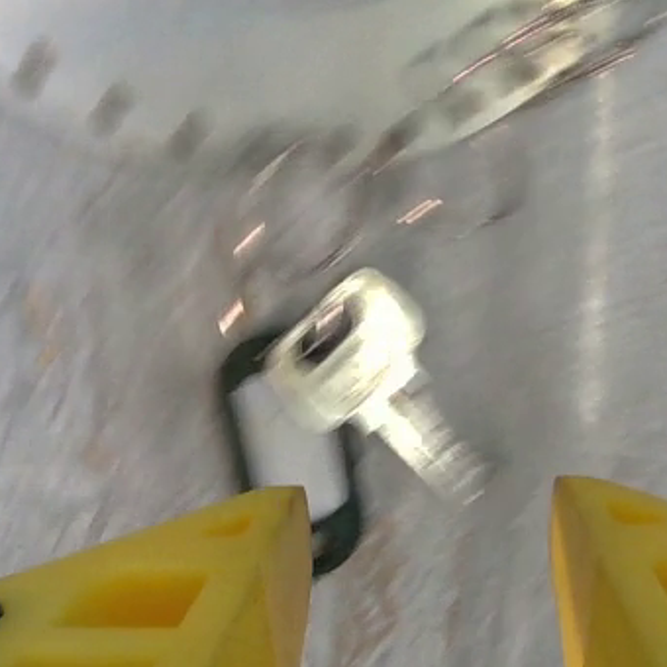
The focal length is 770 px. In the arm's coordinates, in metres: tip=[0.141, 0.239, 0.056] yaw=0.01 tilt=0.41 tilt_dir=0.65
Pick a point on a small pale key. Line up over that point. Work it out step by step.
Small pale key: pixel (373, 375)
Spot straight below the gripper: (344, 381)
Gap right in the picture ≈ 0.005 m
Gap up in the picture ≈ 0.001 m
Picture right, in the arm's axes = (cos(yaw), sin(yaw)) = (cos(0.01), sin(0.01)) = (1.000, 0.010)
Picture up, in the arm's axes = (-sin(yaw), cos(yaw)) = (-0.010, 1.000)
Move = gap right * picture right + gap up * picture up = 0.005 * (1.000, 0.010) + 0.001 * (-0.010, 1.000) = (0.005, 0.001) m
Target = tip + move = (0.141, 0.239) + (0.005, 0.001) = (0.146, 0.240) m
Distance to move = sqrt(0.005^2 + 0.001^2) = 0.005 m
Lined up already (within 0.02 m)? 0.005 < 0.02, so yes
